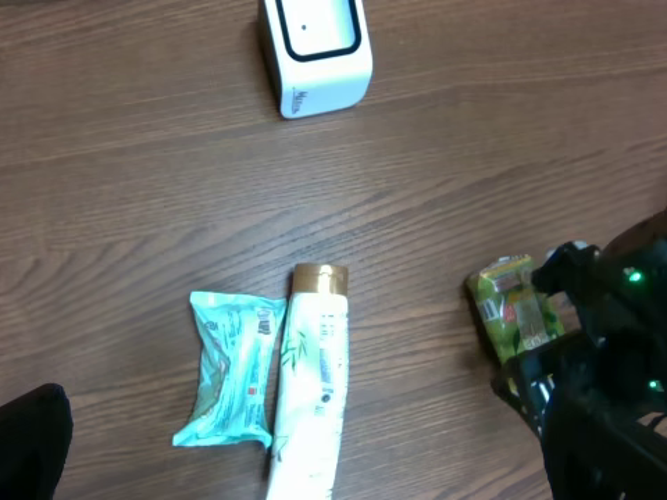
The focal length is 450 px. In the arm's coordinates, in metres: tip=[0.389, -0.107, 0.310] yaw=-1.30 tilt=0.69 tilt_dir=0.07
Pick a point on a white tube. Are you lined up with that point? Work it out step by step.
White tube: pixel (314, 342)
Going straight down, the gripper lands at: (240, 368)
Gap right in the picture ≈ 0.059 m
Gap up in the picture ≈ 0.021 m
Picture right, in the arm's axes = (cos(yaw), sin(yaw)) = (cos(-1.30), sin(-1.30)) = (0.267, -0.964)
Picture up, in the arm's axes = (-sin(yaw), cos(yaw)) = (0.964, 0.267)
Move = gap right · picture right + gap up · picture up = 0.059 · (0.267, -0.964) + 0.021 · (0.964, 0.267) = (0.036, -0.051) m
Goal = tip + move = (0.389, -0.107) + (0.036, -0.051) = (0.425, -0.158) m
Length of the move = √(0.036² + (-0.051)²) = 0.062 m
Lined up (within 0.02 m)? 0.062 ≥ 0.02, so no
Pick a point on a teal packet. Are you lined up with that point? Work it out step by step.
Teal packet: pixel (236, 318)
Going straight down, the gripper lands at: (240, 368)
Gap right in the picture ≈ -0.005 m
Gap up in the picture ≈ 0.040 m
Picture right, in the arm's axes = (cos(yaw), sin(yaw)) = (cos(-1.30), sin(-1.30)) = (0.267, -0.964)
Picture up, in the arm's axes = (-sin(yaw), cos(yaw)) = (0.964, 0.267)
Move = gap right · picture right + gap up · picture up = -0.005 · (0.267, -0.964) + 0.040 · (0.964, 0.267) = (0.037, 0.015) m
Goal = tip + move = (0.389, -0.107) + (0.037, 0.015) = (0.426, -0.092) m
Length of the move = √(0.037² + 0.015²) = 0.040 m
Lined up (within 0.02 m)? 0.040 ≥ 0.02, so no
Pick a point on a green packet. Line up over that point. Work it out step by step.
Green packet: pixel (517, 313)
Going straight down, the gripper lands at: (240, 368)
Gap right in the picture ≈ 0.248 m
Gap up in the picture ≈ 0.048 m
Picture right, in the arm's axes = (cos(yaw), sin(yaw)) = (cos(-1.30), sin(-1.30)) = (0.267, -0.964)
Picture up, in the arm's axes = (-sin(yaw), cos(yaw)) = (0.964, 0.267)
Move = gap right · picture right + gap up · picture up = 0.248 · (0.267, -0.964) + 0.048 · (0.964, 0.267) = (0.112, -0.226) m
Goal = tip + move = (0.389, -0.107) + (0.112, -0.226) = (0.501, -0.333) m
Length of the move = √(0.112² + (-0.226)²) = 0.252 m
Lined up already (within 0.02 m)? 0.252 ≥ 0.02, so no
